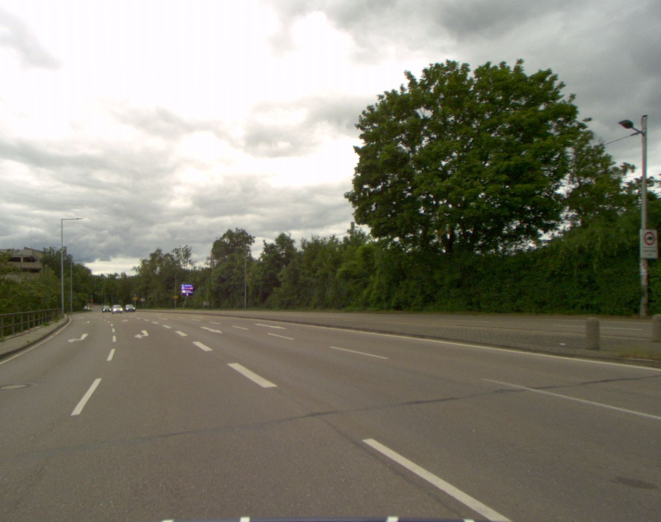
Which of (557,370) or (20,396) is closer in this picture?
(20,396)

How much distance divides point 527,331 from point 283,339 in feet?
30.1

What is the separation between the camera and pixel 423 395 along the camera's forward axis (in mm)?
7208

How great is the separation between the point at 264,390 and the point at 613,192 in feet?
87.8

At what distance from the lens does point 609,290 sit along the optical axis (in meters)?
22.5

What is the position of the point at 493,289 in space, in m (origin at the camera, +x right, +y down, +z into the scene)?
(9.18, 1.82, 28.08)

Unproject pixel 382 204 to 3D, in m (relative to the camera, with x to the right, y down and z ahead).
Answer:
(3.31, -3.88, 32.86)

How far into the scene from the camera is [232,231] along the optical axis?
233 feet

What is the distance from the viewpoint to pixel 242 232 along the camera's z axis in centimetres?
7098

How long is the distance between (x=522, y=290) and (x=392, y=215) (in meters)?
9.86

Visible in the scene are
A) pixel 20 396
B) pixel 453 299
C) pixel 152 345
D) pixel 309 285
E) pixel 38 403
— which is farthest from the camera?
pixel 309 285

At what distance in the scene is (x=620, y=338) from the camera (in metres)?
15.2

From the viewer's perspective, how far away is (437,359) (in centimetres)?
1122

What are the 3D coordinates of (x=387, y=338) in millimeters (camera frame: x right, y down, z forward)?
(1884, 2822, 16159)

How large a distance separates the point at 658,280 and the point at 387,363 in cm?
1609

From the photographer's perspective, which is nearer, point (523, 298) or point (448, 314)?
point (523, 298)

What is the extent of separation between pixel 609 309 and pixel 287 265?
39278 mm

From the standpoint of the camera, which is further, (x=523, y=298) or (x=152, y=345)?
(x=523, y=298)

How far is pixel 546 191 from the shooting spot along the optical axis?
25.2 meters

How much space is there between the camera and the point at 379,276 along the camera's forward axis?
3585cm

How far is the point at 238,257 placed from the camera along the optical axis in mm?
63098

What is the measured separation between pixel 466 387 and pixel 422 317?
20.0 m

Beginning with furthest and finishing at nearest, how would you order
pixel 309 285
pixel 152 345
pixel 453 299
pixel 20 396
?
pixel 309 285
pixel 453 299
pixel 152 345
pixel 20 396
